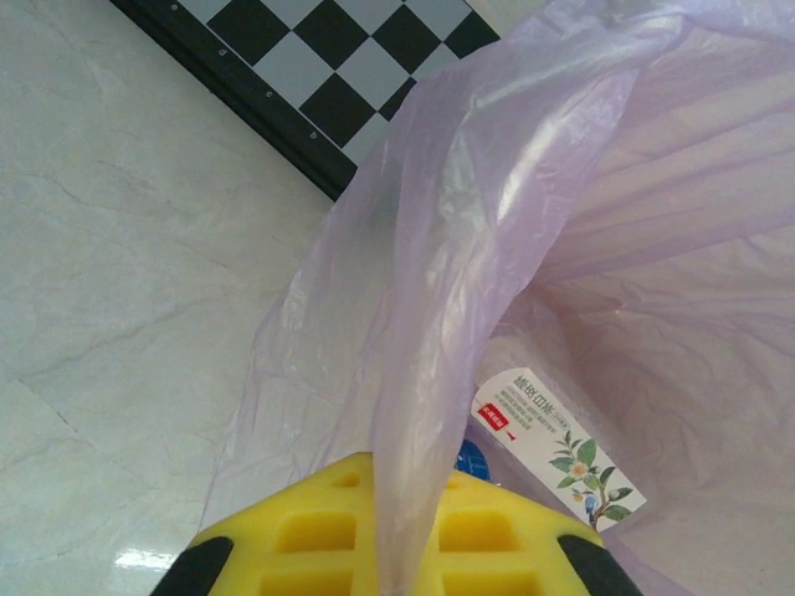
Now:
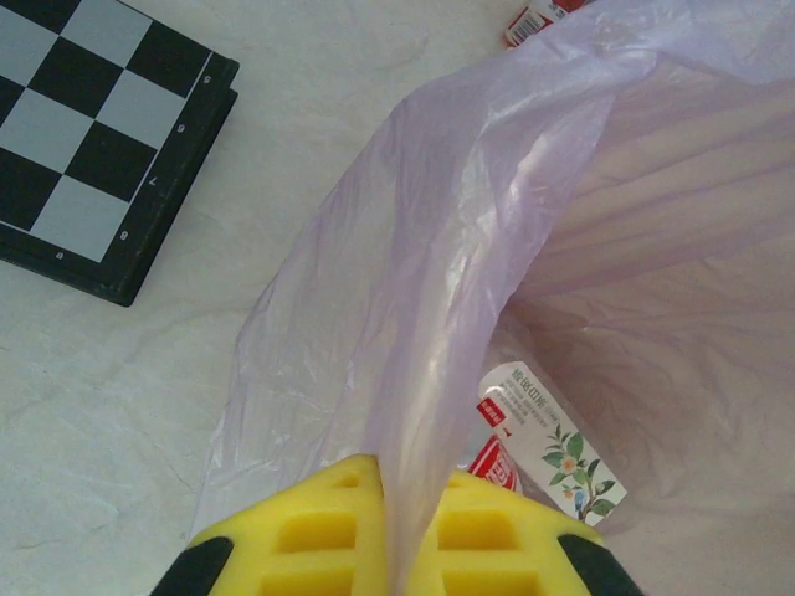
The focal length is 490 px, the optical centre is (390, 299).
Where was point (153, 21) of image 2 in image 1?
[472, 11]
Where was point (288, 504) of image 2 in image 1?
on the gripper
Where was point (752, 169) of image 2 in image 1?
out of view
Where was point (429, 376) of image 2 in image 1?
moved
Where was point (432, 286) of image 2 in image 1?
moved
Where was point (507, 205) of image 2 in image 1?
moved
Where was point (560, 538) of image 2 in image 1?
on the gripper
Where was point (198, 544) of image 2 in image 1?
on the gripper
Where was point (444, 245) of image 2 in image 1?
moved
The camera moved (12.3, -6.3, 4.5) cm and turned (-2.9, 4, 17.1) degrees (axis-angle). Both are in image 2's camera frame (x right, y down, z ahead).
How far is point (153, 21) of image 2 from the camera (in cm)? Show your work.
Same point in image 1: (472, 11)
Lens distortion: small
Without the rotation = (472, 11) rotated by (2.9, -4, -17.1) degrees = (345, -29)
Disparity in x = 345 - 153 = 192 px
Pixels from centre = 345 - 390 = -45 px
Depth = (focal length × move right - pixels from centre × move ahead) / disparity = (490 × 12.3 - (-45) × 4.5) / 192 = (6027 - (-202.5)) / 192 = 6229.5 / 192 = 32.4 cm
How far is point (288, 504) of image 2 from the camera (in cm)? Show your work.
Same point in image 1: it moves with the camera, so can't triangulate
Depth by eye ≈ 7.1 cm
